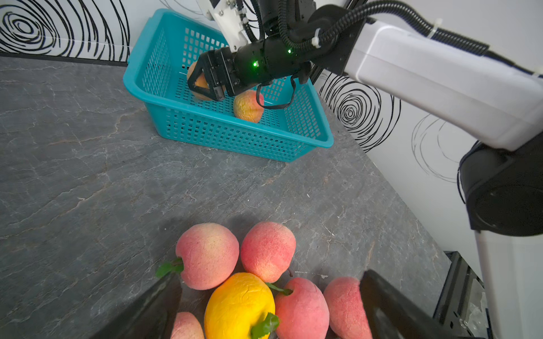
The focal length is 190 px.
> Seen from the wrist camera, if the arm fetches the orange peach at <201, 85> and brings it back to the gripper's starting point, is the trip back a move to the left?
no
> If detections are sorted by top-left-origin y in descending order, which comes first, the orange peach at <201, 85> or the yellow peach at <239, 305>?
the yellow peach
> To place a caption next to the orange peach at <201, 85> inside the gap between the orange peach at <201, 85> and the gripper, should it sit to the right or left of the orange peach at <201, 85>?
right
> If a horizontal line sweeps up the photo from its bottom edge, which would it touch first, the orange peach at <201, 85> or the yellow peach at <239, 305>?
the yellow peach
